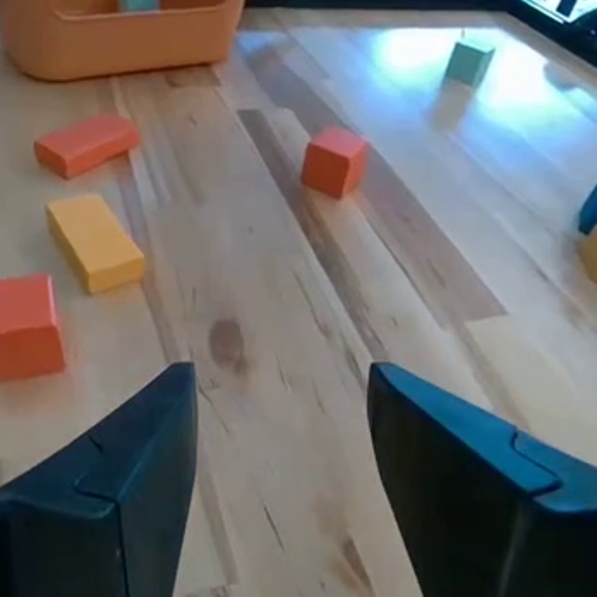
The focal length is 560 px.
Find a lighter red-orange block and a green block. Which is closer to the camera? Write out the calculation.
Lighter red-orange block: pixel (98, 139), depth ≈ 34.6 cm
Green block: pixel (472, 55), depth ≈ 49.3 cm
Depths: 34.6 < 49.3
Answer: lighter red-orange block
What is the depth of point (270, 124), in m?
0.414
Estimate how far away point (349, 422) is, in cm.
23.6
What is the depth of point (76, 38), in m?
0.396
